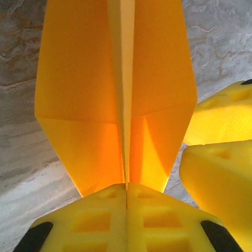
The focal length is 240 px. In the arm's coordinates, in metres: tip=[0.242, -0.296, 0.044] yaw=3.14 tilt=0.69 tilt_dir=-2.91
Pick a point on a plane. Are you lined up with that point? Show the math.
Plane: pixel (88, 83)
Spot straight below the gripper: (84, 164)
Gap right in the picture ~ -0.009 m
Gap up in the picture ~ 0.045 m
Picture right, in the arm's axes = (cos(yaw), sin(yaw)) = (cos(3.14), sin(3.14)) = (-1.000, 0.002)
Picture up, in the arm's axes = (-sin(yaw), cos(yaw)) = (-0.002, -1.000)
Move = gap right * picture right + gap up * picture up = -0.009 * (-1.000, 0.002) + 0.045 * (-0.002, -1.000) = (0.009, -0.045) m
New position = tip + move = (0.242, -0.296) + (0.009, -0.045) = (0.251, -0.341) m
Length of the move = sqrt(0.009**2 + (-0.045)**2) = 0.046 m
Lined up (within 0.02 m)? 0.046 >= 0.02, so no
